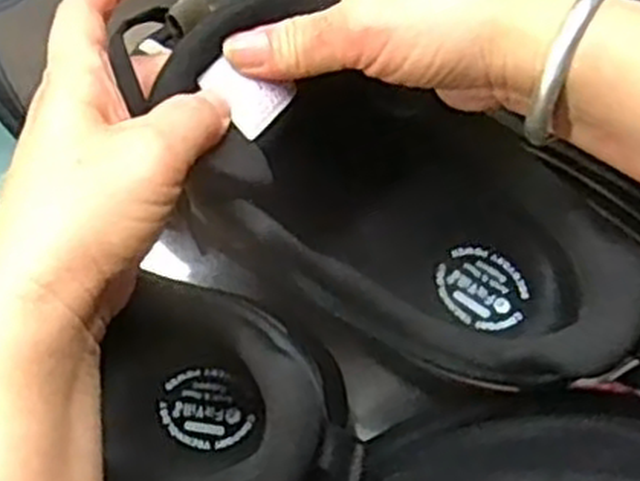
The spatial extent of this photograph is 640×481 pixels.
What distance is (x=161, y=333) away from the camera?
404 mm

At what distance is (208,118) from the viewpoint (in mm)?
294

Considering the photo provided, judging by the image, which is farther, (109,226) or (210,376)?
(210,376)

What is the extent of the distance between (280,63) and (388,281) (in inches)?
5.38

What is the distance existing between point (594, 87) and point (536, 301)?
0.149 metres

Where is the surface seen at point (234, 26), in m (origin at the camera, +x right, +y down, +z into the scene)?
(-0.030, -0.075, 0.309)

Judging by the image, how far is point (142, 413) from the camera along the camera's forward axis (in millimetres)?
399

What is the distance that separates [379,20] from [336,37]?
0.052 ft

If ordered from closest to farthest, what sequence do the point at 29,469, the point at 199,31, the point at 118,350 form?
1. the point at 29,469
2. the point at 199,31
3. the point at 118,350

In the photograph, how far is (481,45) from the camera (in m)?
0.281

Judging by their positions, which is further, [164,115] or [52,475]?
[164,115]

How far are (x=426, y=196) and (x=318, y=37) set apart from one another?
13.6 cm

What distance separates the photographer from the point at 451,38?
281mm

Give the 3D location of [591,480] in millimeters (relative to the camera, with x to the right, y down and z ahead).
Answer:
(80, 71, 272)

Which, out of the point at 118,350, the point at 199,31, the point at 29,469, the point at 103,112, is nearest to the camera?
the point at 29,469

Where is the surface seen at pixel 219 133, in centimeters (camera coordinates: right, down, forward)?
(-3.4, -3.6, 29.8)

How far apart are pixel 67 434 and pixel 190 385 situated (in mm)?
144

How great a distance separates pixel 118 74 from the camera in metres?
0.287

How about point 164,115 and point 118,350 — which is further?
point 118,350

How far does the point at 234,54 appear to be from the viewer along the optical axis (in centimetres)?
31.0

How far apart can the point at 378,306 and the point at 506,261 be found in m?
0.100

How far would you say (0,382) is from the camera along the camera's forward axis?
24.5 centimetres

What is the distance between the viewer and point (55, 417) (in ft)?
0.836
